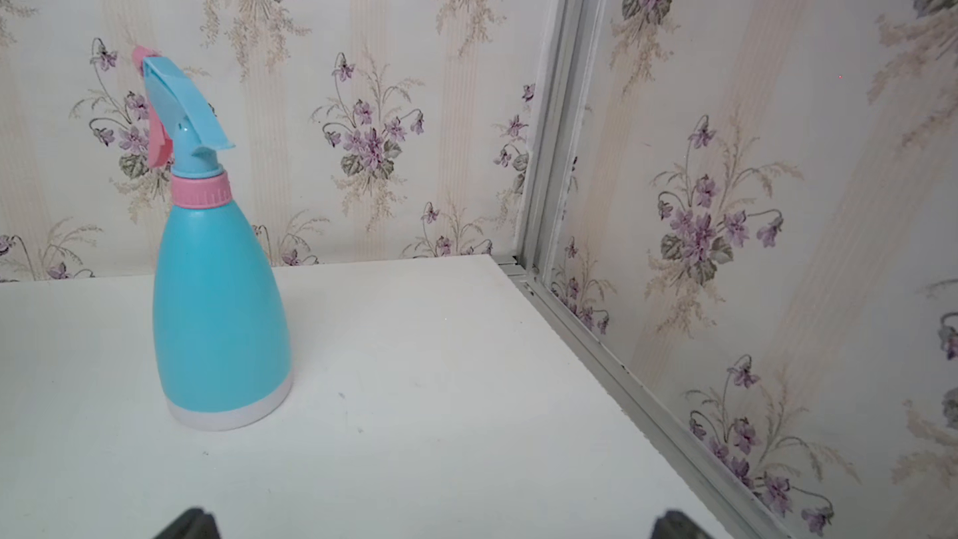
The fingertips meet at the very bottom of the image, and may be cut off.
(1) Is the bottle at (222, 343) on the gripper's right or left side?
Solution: Left
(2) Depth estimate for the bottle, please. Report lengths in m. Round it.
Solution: 0.27 m
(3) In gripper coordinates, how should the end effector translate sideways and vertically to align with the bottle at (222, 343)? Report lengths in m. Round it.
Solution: 0.12 m left, then 0.07 m down
